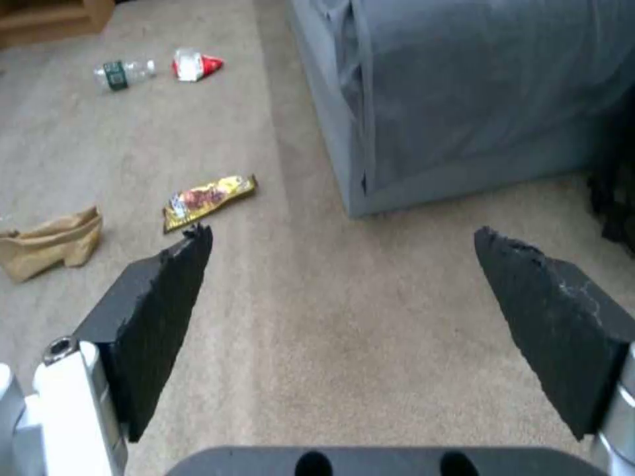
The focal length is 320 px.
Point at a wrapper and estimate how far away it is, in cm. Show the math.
Location: (208, 198)
Edges: (163, 216), (255, 179)
Span in pixels = √((255 - 163)² + (216 - 179)²) = 99 px
Physical span ≈ 19.8 cm
Depth = focal length × physical span / span in pixels = 320 × 19.8 / 99 = 64.0 cm
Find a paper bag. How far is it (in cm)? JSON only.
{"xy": [49, 241], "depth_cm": 60.5}
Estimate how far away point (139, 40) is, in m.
1.288
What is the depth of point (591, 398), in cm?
7.6
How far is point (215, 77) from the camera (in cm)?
105.0
